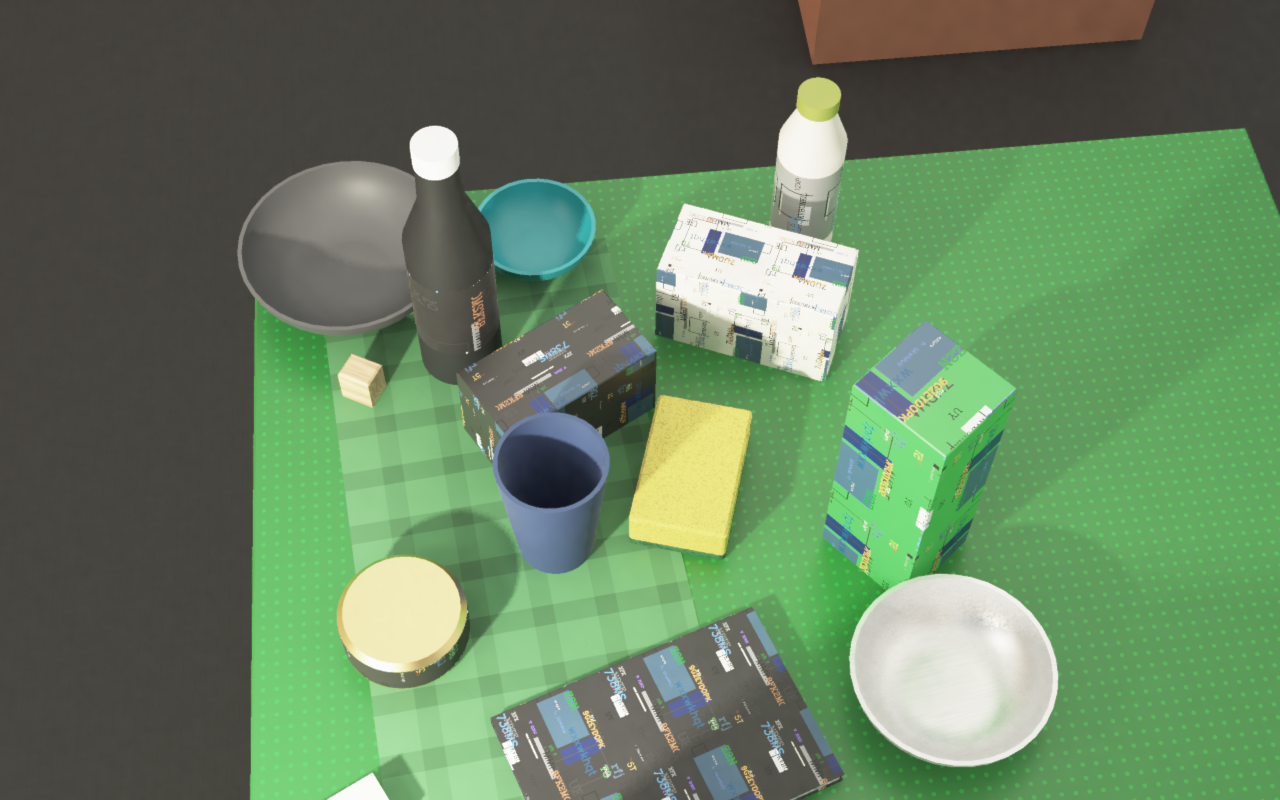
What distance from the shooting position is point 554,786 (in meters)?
1.104

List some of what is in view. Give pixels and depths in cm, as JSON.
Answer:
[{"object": "bowl", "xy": [331, 248], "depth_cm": 134.2}, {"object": "sponge", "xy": [690, 477], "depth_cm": 120.0}]

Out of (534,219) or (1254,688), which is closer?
(1254,688)

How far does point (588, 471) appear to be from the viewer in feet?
3.839

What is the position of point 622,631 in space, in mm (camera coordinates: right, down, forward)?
(-12, 155, 1175)

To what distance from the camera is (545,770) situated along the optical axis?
111.0 centimetres

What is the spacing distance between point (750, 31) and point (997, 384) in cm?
145.7

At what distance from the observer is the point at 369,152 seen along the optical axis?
229.7 centimetres

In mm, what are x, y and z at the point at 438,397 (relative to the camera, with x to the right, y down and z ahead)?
(-147, -2, 1275)

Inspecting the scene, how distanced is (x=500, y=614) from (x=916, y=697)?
0.282 meters

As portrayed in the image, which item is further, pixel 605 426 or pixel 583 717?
pixel 605 426

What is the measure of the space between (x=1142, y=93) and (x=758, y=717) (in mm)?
1505

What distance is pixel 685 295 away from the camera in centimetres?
125.3

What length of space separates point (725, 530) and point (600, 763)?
0.178 meters

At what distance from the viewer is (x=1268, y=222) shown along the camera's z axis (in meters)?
1.369

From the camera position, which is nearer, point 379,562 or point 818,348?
point 379,562

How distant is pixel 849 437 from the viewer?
43.19 inches

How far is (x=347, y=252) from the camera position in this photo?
52.77 inches
